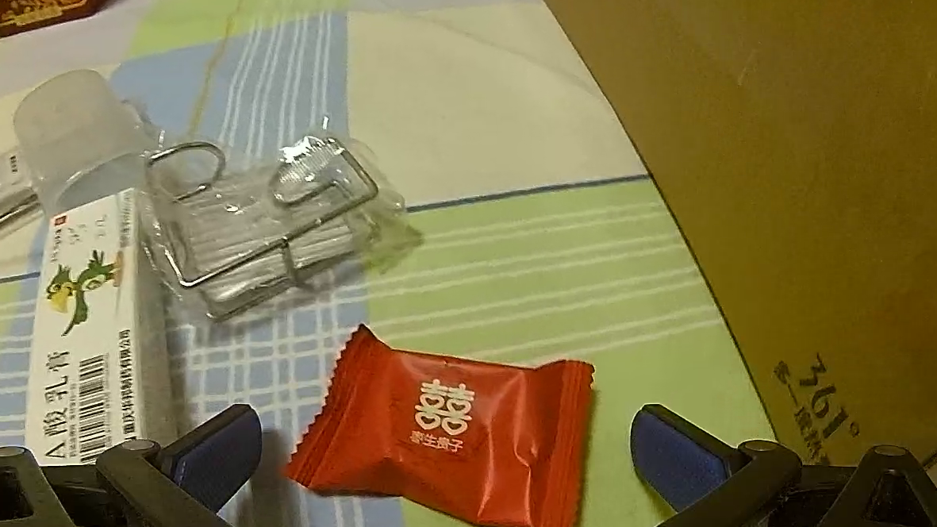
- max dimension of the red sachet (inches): 2.6
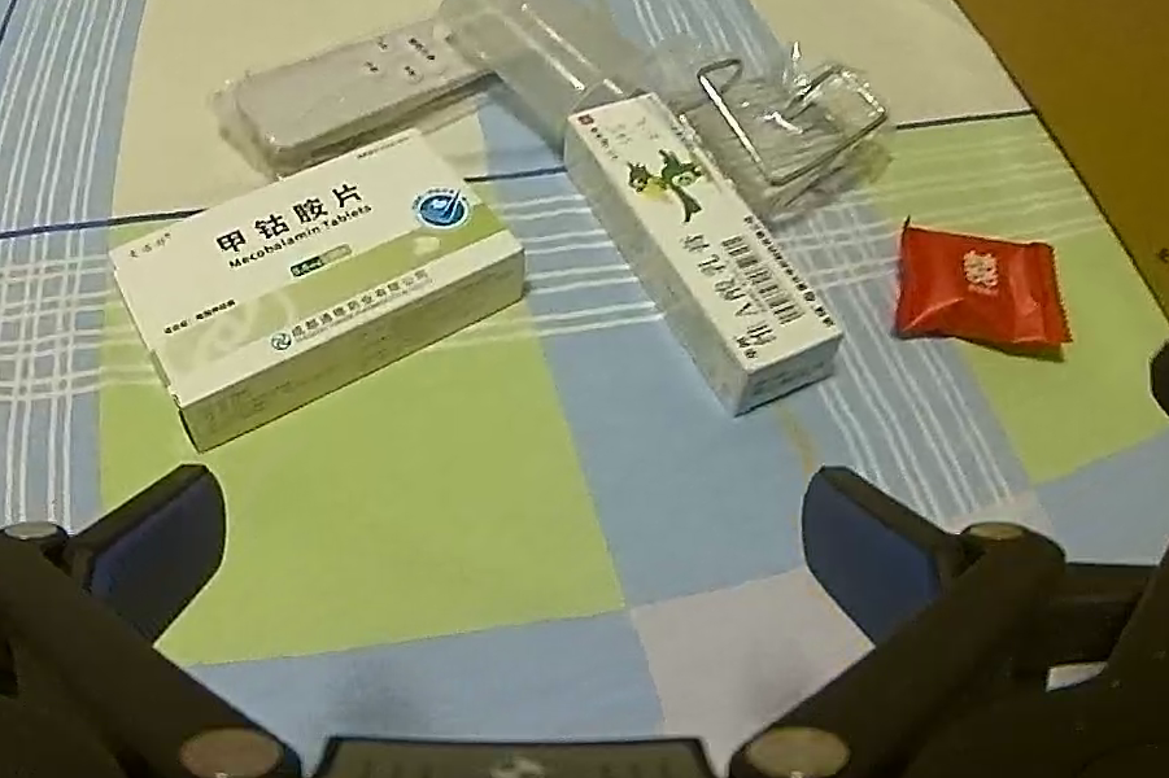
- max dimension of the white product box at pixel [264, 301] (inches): 4.6
